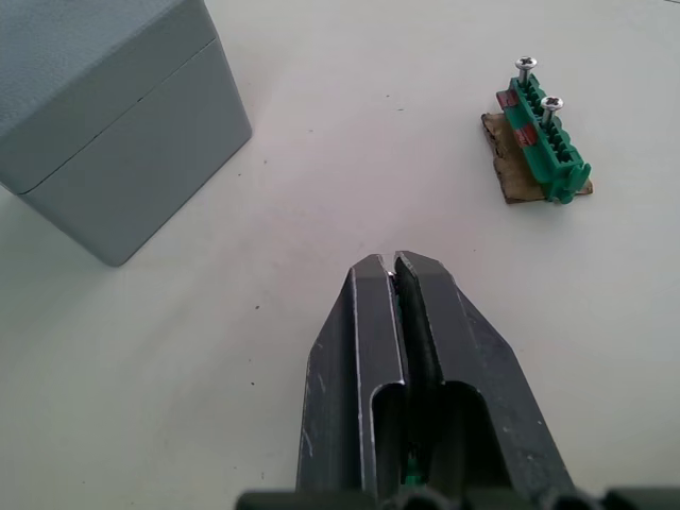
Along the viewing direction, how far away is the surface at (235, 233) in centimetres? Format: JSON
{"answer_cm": 13.8}
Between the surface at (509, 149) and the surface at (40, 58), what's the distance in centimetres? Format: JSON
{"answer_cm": 14.0}
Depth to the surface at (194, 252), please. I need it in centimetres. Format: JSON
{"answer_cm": 13.7}
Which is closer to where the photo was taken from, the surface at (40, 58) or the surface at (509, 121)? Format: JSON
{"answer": "surface at (40, 58)"}
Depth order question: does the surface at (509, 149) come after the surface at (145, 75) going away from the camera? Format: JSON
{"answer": true}
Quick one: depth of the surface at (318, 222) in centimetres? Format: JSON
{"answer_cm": 13.7}
